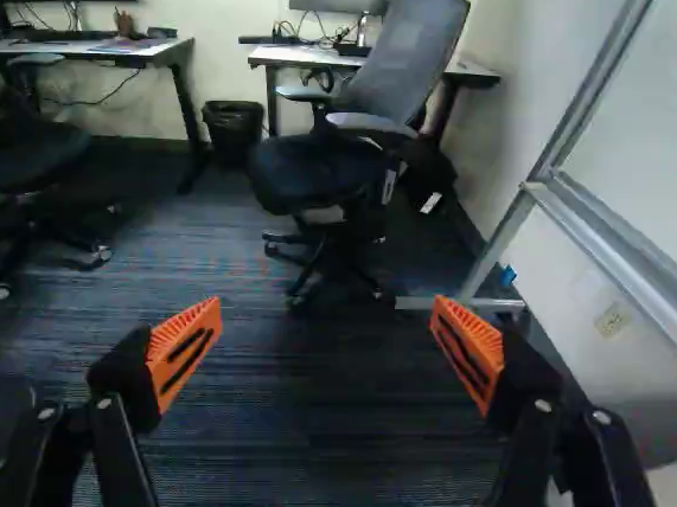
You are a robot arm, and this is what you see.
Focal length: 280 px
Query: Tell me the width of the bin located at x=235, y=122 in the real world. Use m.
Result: 0.327 metres
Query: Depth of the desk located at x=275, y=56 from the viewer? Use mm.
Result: 1364 millimetres
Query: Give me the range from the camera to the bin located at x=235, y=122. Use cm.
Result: 179.6 centimetres
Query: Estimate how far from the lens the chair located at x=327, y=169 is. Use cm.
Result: 99.1 centimetres
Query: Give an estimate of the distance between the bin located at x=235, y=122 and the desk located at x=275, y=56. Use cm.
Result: 55.8 centimetres
